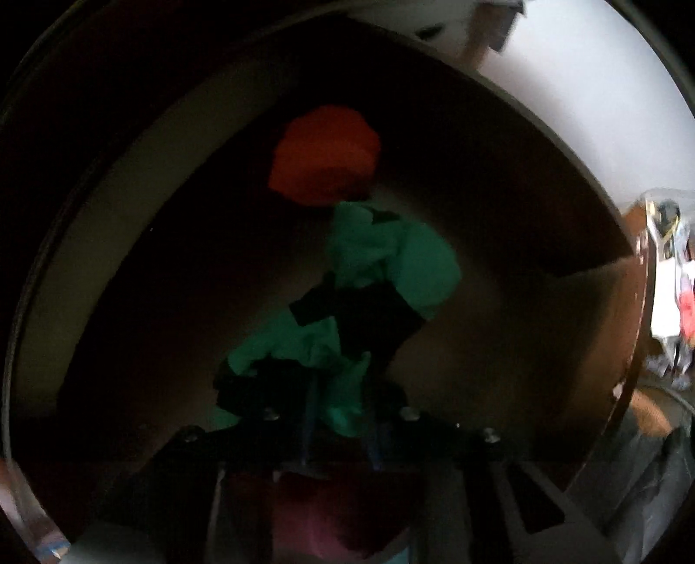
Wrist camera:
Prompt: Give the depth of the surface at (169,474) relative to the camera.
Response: That's 4.6 cm.

